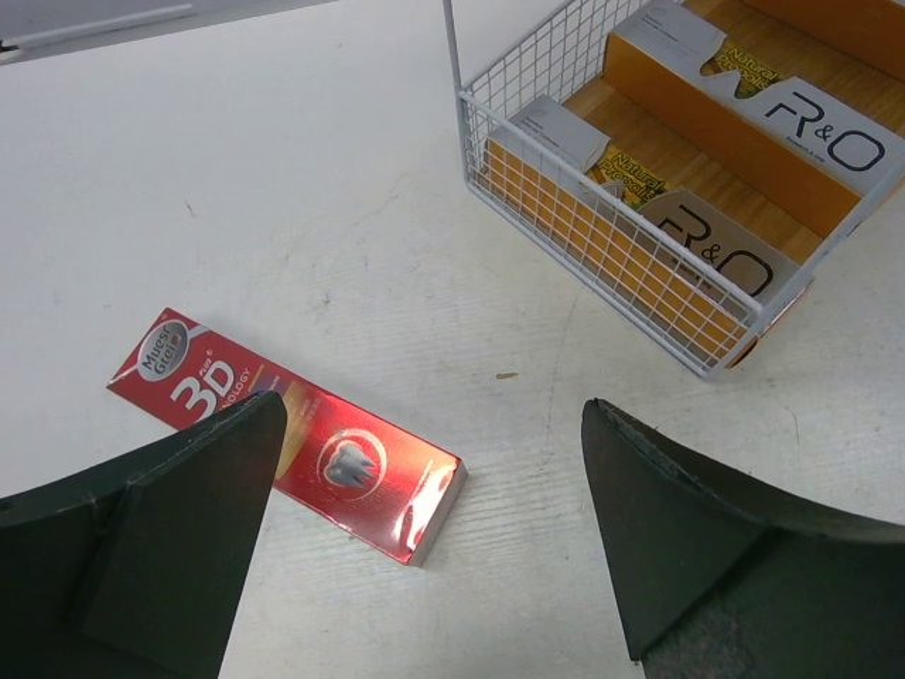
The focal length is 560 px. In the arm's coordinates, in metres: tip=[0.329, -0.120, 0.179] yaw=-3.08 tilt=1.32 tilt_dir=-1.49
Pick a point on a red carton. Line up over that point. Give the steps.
Red carton: at (385, 484)
Spot straight below the gripper: (470, 505)
Gap right in the picture ~ -0.038 m
Gap up in the picture ~ 0.003 m
Picture right, in the arm's axes = (cos(yaw), sin(yaw)) = (cos(-3.08), sin(-3.08)) = (-0.998, -0.062)
Picture up, in the arm's axes = (-sin(yaw), cos(yaw)) = (0.062, -0.998)
Move = gap right * picture right + gap up * picture up = -0.038 * (-0.998, -0.062) + 0.003 * (0.062, -0.998) = (0.038, -0.001) m
Goal = tip + move = (0.329, -0.120) + (0.038, -0.001) = (0.367, -0.121) m
Length of the move = sqrt(0.038**2 + (-0.001)**2) = 0.038 m
Already lined up (within 0.02 m)? 0.038 >= 0.02, so no
